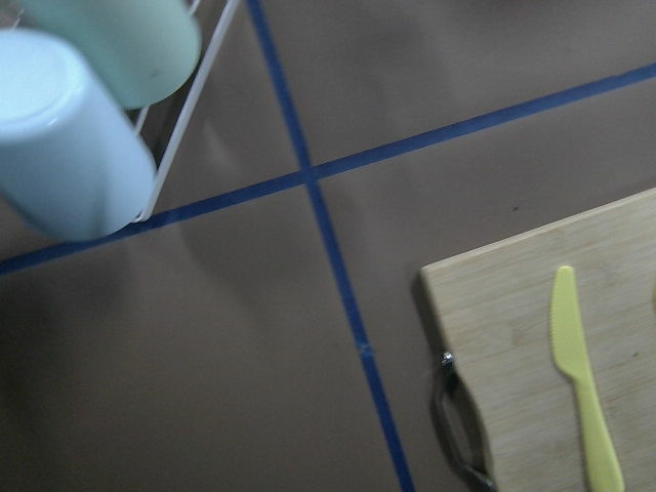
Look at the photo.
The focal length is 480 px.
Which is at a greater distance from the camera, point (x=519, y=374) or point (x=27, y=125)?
point (x=519, y=374)
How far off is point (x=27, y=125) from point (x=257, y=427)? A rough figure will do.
0.25 m
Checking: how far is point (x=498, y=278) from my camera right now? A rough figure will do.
0.33 m
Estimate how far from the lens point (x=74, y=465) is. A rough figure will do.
0.34 m
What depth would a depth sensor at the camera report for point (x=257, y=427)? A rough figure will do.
0.34 m
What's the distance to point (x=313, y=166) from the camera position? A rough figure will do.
0.34 m
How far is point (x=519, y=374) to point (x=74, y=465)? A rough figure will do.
0.32 m
